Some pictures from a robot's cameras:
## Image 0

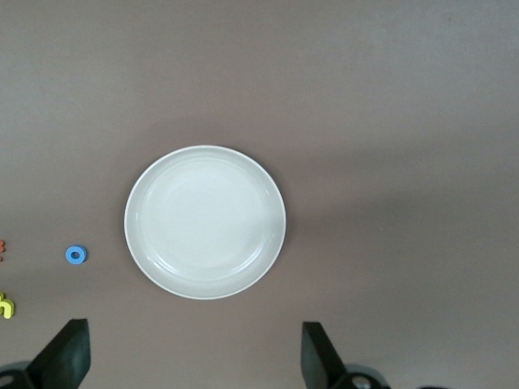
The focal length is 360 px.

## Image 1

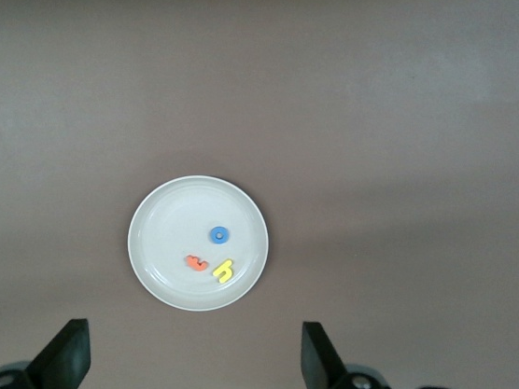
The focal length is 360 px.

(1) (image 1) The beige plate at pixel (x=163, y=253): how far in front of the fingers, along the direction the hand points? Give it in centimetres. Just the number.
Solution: 36.6
